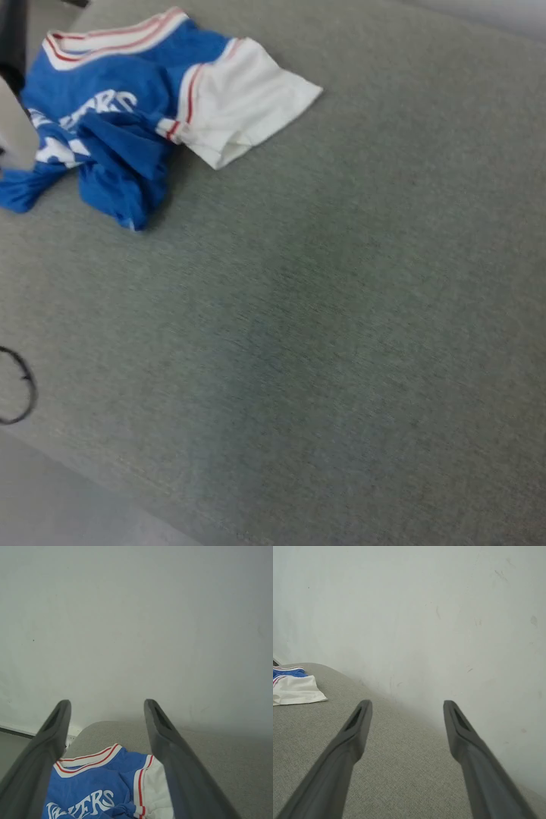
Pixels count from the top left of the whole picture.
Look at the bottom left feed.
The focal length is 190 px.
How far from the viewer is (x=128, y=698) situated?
2.120ft

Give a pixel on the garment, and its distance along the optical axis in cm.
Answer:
(95,789), 33.3 cm

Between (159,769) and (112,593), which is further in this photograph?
(112,593)

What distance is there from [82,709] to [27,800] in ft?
2.39

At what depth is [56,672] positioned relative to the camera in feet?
2.19

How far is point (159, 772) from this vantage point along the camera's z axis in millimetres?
375

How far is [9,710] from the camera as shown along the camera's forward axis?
0.93 m

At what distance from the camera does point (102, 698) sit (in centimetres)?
68.2

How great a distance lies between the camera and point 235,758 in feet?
1.38

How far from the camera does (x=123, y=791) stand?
0.34 meters

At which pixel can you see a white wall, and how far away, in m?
[138,622], 0.483 m

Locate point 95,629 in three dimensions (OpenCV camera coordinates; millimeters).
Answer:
(-119, -151, 525)

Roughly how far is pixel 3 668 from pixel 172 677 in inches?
27.26

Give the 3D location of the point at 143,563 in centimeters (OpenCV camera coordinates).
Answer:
(1.4, -25.9, 40.3)

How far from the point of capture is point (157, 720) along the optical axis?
0.280 ft

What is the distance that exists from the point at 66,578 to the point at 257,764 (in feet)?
2.00

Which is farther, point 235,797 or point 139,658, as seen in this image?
point 139,658

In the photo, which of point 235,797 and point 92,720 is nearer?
point 235,797

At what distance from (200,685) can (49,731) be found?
51.2 cm
